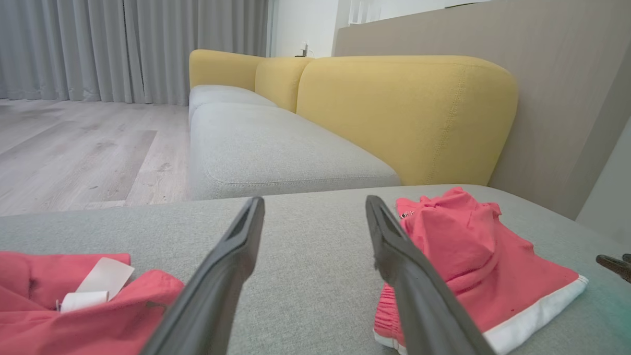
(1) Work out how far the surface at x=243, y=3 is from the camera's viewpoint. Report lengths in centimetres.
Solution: roughly 315.0 cm
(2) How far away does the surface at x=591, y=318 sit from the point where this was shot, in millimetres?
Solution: roughly 243 mm
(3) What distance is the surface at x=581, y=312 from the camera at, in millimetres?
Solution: roughly 249 mm
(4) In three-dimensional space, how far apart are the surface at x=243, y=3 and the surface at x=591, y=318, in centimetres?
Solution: roughly 388.6 cm
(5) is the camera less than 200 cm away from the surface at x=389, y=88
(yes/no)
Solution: yes
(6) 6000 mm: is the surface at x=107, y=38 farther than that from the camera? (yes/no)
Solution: no
